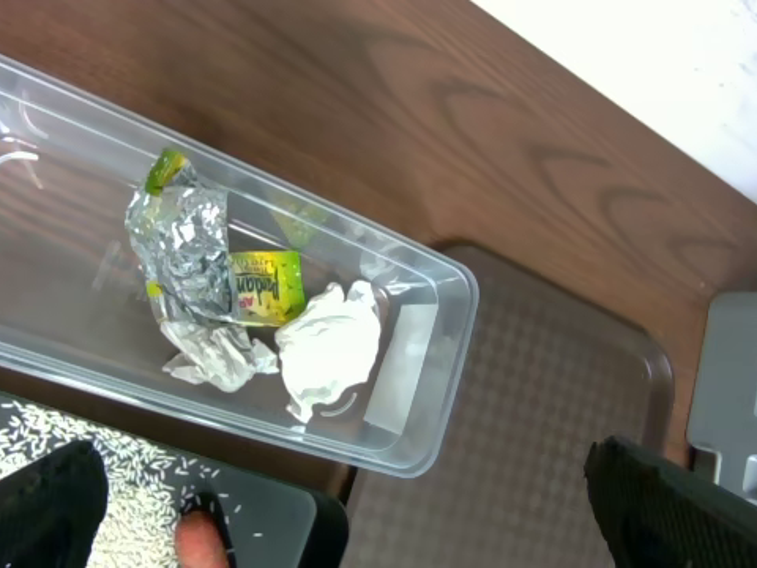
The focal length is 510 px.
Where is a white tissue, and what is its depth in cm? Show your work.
Location: (327, 341)
Endpoints: (283, 377), (376, 313)
Size in pixels = √((376 - 283)² + (377 - 313)²) = 113 px
Actual size ≈ 8.4 cm
Distance = focal length × actual size / size in pixels = 510 × 8.4 / 113 = 37.9 cm
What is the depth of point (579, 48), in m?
0.48
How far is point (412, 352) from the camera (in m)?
0.36
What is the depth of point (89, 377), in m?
0.25
